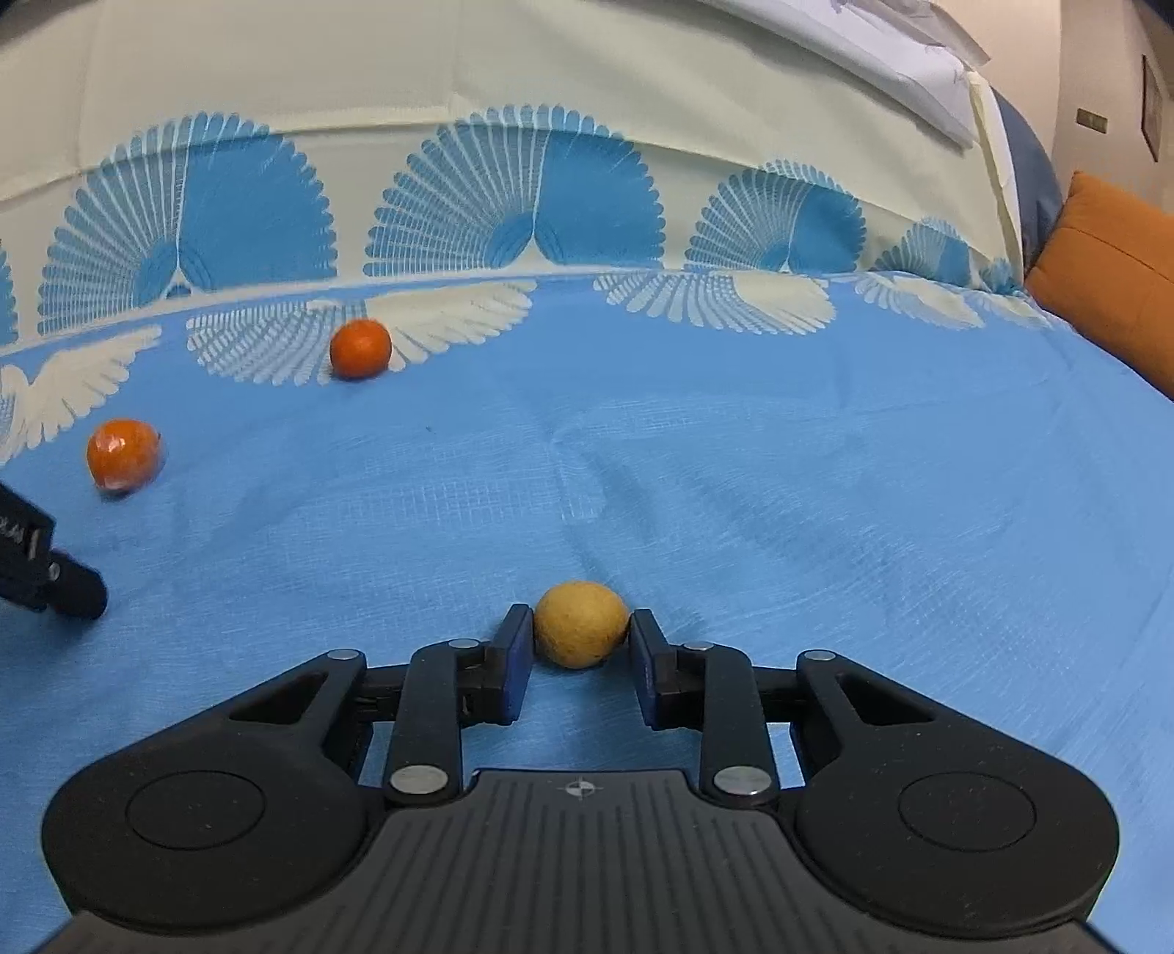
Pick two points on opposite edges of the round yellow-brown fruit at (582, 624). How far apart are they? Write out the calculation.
Physical span ≈ 2.3 cm
Endpoints: (582, 580), (582, 669)
Apparent span = 669 - 580 = 89 px
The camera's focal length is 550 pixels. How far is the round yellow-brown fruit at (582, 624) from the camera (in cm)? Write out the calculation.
Distance = focal length · physical span / apparent span = 550 · 2.3 / 89 = 14.2 cm
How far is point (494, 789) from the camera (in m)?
0.056
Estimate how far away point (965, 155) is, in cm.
59.3
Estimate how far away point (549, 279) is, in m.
0.428
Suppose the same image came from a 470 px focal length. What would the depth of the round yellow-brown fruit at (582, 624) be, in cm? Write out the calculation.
Distance = focal length · physical span / apparent span = 470 · 2.3 / 89 = 12.1 cm
